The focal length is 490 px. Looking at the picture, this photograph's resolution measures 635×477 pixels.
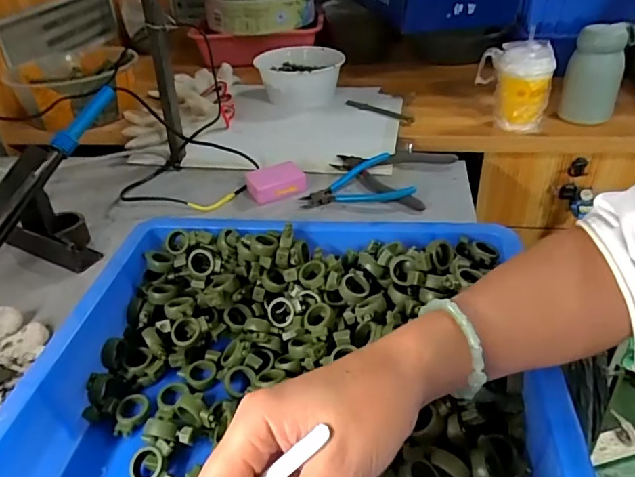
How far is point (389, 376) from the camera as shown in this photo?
0.239 m

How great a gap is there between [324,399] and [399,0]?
0.871 m

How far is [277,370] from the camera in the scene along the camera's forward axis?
0.413 m

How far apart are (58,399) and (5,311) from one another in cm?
18.2

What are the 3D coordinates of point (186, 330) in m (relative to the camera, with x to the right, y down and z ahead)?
(-0.117, 0.082, 0.443)

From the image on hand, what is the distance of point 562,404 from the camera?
30.0cm

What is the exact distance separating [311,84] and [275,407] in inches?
29.42

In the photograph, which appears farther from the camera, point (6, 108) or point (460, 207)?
point (6, 108)

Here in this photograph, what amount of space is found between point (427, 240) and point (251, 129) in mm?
489

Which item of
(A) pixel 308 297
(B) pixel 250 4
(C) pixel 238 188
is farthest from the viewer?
(B) pixel 250 4

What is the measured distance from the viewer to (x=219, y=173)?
767mm

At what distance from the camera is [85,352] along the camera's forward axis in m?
0.413

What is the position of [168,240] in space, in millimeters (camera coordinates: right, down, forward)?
(-148, 2, 490)

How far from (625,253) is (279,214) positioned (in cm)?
43.1

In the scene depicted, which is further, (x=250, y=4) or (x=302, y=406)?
(x=250, y=4)

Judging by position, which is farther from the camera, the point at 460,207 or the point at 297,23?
the point at 297,23

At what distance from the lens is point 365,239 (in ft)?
1.554

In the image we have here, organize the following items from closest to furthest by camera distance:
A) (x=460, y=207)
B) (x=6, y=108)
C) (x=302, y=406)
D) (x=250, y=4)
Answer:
(x=302, y=406)
(x=460, y=207)
(x=6, y=108)
(x=250, y=4)

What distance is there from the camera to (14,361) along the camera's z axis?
46.7 centimetres

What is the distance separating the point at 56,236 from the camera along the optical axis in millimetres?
574

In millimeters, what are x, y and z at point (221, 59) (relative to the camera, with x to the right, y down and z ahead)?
(-216, -404, 1107)

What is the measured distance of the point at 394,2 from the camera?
0.930 m

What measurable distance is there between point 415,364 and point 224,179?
0.563m
